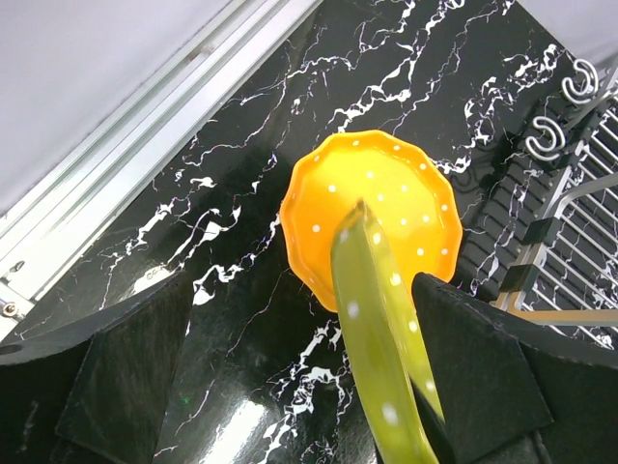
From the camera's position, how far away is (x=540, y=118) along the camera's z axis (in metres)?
0.40

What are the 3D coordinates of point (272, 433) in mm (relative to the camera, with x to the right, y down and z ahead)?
(-35, 182, 344)

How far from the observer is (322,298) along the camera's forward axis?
1.175 feet

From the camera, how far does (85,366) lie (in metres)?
0.08

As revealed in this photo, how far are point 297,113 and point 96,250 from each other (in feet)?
0.78

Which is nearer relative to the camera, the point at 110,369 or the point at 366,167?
the point at 110,369

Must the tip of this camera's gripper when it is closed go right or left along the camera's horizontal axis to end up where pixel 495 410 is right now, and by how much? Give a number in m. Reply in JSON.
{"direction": "right", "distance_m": 0.045}

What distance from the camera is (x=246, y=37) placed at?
0.41 meters

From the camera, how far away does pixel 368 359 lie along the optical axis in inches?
6.39

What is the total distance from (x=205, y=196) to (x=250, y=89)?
0.12 m

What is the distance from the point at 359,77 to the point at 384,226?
0.18m

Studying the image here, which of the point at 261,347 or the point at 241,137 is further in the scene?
the point at 241,137

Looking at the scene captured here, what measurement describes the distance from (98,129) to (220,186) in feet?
0.47

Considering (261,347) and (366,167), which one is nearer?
(261,347)

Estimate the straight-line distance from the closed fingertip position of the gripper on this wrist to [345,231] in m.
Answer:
0.05

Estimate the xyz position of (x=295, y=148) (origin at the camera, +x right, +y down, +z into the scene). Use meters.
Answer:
(-0.015, -0.091, 0.394)

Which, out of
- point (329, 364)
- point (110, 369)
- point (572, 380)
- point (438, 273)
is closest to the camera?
point (572, 380)

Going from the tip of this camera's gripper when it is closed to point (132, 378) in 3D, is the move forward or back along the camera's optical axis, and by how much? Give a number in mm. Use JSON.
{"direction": "back", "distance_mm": 51}

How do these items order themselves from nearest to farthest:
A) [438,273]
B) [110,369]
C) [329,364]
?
1. [110,369]
2. [329,364]
3. [438,273]

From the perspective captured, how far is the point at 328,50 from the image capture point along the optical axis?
1.387ft

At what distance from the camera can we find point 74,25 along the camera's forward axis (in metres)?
0.28

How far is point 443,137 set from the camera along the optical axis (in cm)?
44.5

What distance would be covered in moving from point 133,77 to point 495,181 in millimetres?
425

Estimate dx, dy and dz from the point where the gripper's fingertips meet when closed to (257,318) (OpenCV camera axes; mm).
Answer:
(-48, 59, 207)

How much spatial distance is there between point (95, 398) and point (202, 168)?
307 millimetres

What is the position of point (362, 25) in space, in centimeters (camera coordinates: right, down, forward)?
(6.1, -24.7, 44.0)

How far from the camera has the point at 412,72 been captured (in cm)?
44.8
